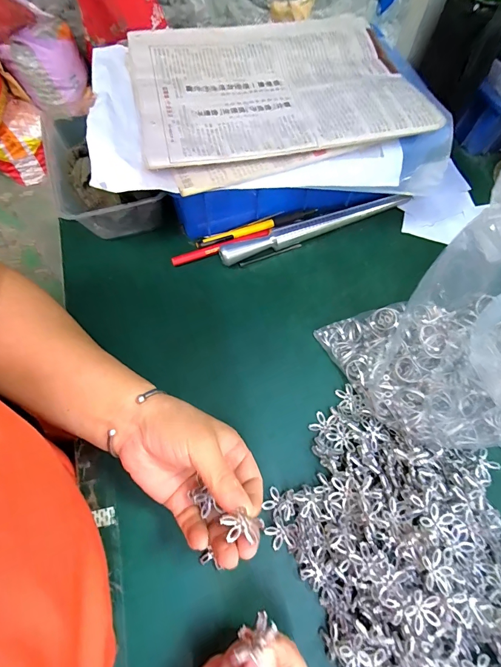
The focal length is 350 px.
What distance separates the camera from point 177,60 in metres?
0.351

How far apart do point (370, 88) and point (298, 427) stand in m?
0.340

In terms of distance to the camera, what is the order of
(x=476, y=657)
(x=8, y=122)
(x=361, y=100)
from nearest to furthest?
1. (x=476, y=657)
2. (x=361, y=100)
3. (x=8, y=122)

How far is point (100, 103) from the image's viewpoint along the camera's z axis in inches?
12.75

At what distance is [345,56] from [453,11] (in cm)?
10.3

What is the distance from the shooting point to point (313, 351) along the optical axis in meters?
0.343

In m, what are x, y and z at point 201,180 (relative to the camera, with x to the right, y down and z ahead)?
(-0.043, -0.134, 0.304)

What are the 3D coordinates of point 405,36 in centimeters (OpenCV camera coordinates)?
(17.2, -32.9, 38.3)

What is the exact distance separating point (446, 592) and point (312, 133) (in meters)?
0.373

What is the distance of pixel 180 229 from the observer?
38.2 centimetres

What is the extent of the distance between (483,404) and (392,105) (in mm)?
282

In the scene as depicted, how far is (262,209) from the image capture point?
1.248ft

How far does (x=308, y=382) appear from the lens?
333mm

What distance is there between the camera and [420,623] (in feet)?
0.754

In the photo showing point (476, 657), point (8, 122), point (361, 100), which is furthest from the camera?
point (8, 122)

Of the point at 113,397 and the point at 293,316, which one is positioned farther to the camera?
the point at 293,316

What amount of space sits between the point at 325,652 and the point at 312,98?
468mm

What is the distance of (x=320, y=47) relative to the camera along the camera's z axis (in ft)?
1.203

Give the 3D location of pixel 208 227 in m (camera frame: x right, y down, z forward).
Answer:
(-0.047, -0.118, 0.384)

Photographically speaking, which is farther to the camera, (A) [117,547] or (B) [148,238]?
(B) [148,238]

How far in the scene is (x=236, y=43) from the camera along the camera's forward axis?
372 millimetres

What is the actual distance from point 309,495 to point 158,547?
0.126 m
